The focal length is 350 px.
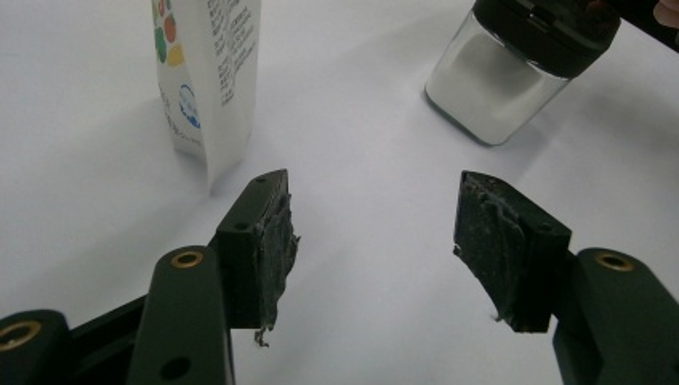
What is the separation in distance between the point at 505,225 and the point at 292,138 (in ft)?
0.468

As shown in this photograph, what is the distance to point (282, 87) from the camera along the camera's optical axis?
0.725 feet

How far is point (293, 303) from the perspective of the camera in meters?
0.152

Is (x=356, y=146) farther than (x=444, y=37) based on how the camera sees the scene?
No

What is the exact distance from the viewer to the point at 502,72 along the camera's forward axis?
206 mm

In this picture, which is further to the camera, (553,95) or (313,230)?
(553,95)

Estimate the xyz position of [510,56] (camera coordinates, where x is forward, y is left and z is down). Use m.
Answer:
(0.197, -0.097, -0.077)

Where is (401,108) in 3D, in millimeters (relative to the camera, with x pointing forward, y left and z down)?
(241, -43, -59)

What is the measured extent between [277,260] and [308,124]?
0.136 metres

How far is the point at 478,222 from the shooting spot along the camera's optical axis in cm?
9.4

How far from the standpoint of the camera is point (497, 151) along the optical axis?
245 mm

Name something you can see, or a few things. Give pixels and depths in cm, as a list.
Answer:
- pouch (210, 72): 11.8 cm

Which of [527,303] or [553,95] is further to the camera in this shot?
[553,95]

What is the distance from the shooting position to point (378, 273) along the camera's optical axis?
171 mm

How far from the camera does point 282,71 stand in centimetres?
22.9

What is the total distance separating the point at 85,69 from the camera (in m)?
0.187

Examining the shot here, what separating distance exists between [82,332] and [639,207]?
33.2 cm

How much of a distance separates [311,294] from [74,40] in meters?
0.195
